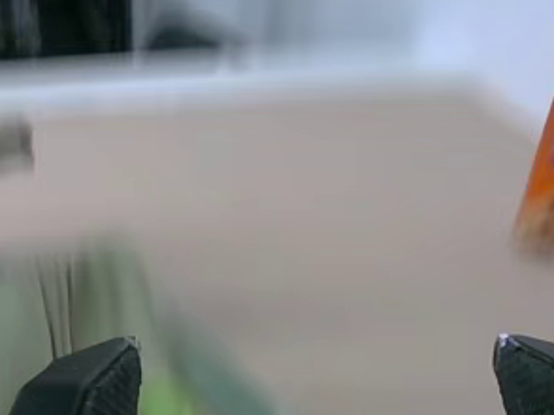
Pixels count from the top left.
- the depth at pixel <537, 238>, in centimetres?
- approximately 61.8 centimetres
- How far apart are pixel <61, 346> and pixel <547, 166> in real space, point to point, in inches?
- approximately 17.7 inches
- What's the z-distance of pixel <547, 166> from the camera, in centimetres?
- approximately 59.6 centimetres
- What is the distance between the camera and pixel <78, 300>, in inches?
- approximately 11.0 inches
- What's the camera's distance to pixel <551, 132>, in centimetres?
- approximately 58.9 centimetres
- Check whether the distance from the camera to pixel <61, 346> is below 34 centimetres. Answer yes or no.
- yes
